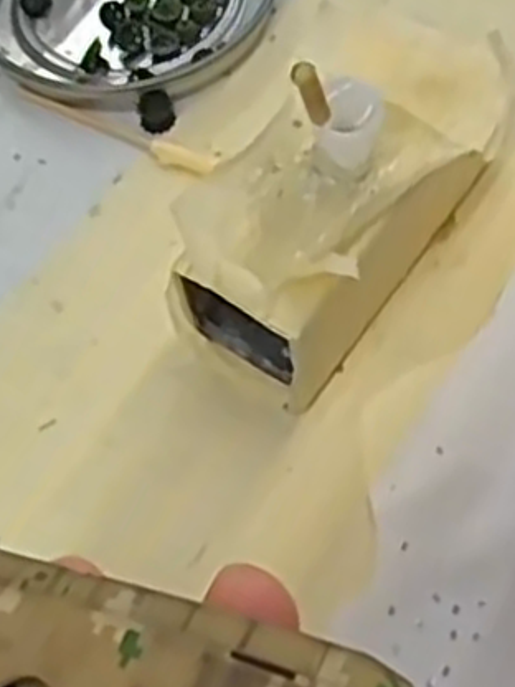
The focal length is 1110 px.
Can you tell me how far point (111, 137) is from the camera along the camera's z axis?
269 millimetres

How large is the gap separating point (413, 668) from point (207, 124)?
0.136 meters

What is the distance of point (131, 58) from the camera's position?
28.3 centimetres

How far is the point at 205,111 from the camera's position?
0.272 m

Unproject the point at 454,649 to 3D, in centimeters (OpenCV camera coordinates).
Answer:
(3.7, 5.6, 20.7)

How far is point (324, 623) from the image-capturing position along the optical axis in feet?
0.689

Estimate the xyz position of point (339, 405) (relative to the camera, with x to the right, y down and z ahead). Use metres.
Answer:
(0.017, 0.013, 0.231)

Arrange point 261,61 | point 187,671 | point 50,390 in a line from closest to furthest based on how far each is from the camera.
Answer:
point 187,671
point 50,390
point 261,61

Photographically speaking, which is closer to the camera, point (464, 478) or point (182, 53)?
point (464, 478)

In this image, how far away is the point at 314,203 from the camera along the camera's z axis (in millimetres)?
216

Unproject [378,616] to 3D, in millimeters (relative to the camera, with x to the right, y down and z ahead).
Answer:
(23, 51, 211)

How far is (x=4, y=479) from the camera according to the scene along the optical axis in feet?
0.762

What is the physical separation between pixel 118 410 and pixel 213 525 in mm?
33

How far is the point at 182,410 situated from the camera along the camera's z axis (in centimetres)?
23.6

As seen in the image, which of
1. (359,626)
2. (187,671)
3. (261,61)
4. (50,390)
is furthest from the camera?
(261,61)

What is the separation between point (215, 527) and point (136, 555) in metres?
0.016

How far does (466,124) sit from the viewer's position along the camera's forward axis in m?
0.222

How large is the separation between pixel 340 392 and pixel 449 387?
0.074ft

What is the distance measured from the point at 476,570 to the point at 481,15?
14.5 cm

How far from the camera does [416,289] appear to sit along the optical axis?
0.244 m

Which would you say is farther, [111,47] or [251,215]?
[111,47]

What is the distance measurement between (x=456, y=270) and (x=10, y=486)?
0.106 meters
